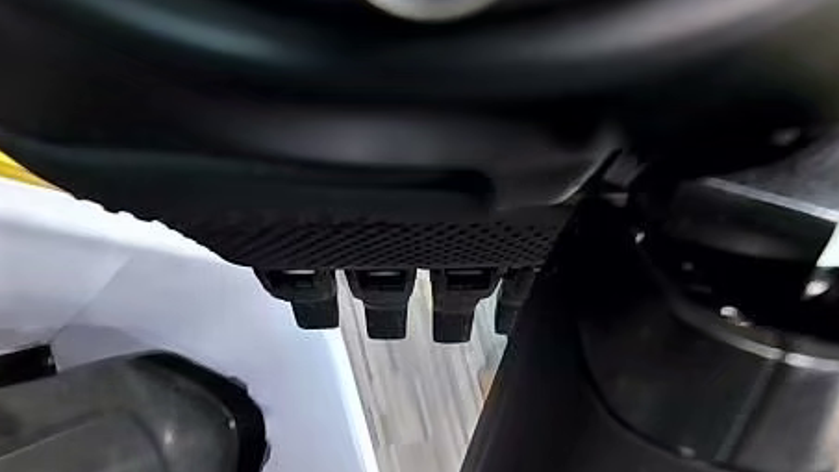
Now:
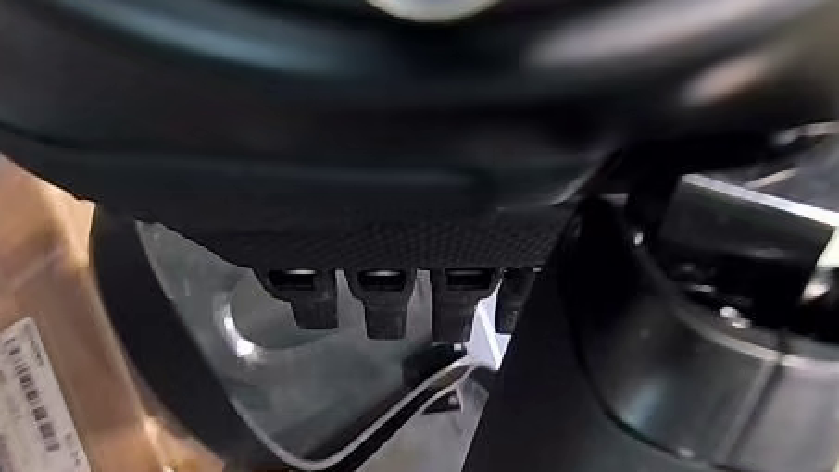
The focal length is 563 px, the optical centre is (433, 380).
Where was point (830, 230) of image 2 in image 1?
on the gripper
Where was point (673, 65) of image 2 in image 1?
on the gripper
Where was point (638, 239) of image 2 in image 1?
on the gripper
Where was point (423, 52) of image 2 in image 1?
on the gripper
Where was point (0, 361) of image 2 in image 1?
out of view
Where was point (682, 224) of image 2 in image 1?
on the gripper
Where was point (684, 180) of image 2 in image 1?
on the gripper
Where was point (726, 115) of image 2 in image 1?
on the gripper
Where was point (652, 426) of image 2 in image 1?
on the gripper
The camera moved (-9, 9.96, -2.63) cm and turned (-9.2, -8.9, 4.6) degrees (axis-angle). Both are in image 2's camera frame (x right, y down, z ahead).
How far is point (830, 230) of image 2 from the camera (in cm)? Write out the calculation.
In image 1: it moves with the camera, so can't triangulate
Estimated depth: about 5.3 cm
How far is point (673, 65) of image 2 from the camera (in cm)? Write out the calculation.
In image 1: it moves with the camera, so can't triangulate
Estimated depth: about 4.3 cm
